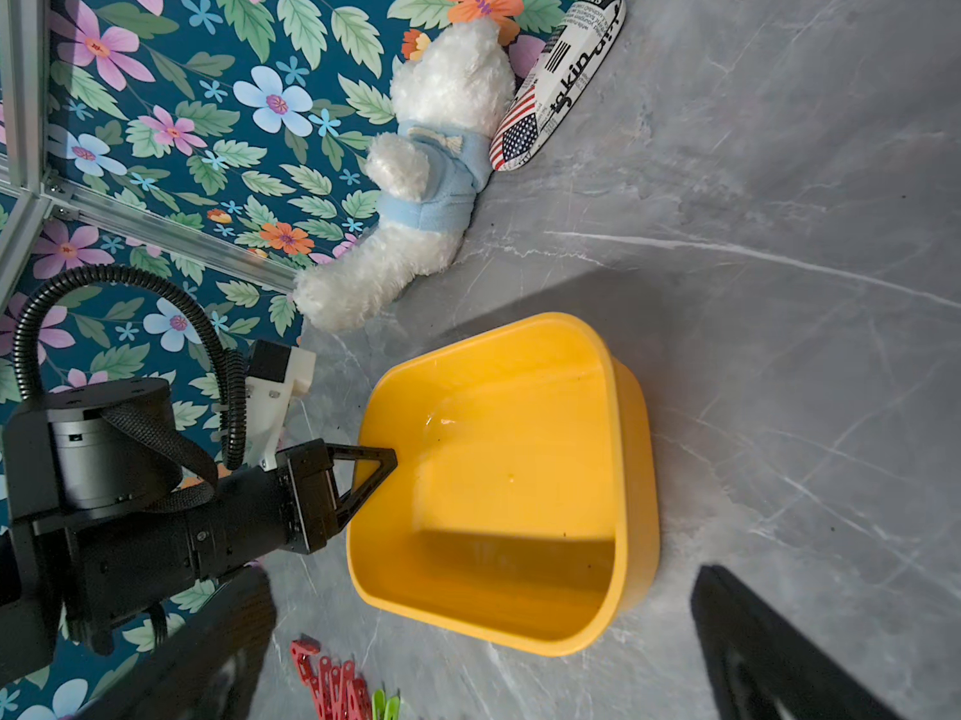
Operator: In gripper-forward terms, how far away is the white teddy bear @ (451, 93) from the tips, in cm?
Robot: Approx. 36.6 cm
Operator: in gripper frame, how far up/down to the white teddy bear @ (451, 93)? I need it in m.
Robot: Up 0.103 m
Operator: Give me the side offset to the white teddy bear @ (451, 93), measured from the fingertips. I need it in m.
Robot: Left 0.022 m
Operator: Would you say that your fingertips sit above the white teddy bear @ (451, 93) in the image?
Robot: No
